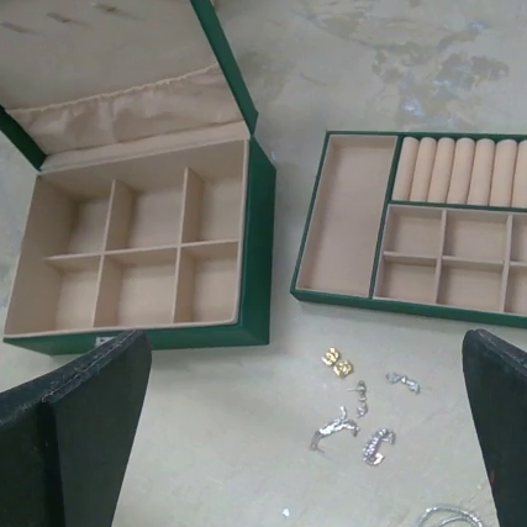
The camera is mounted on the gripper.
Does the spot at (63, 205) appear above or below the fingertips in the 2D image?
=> above
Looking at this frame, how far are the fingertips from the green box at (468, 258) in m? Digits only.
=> 0.307
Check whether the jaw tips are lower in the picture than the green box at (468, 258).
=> yes
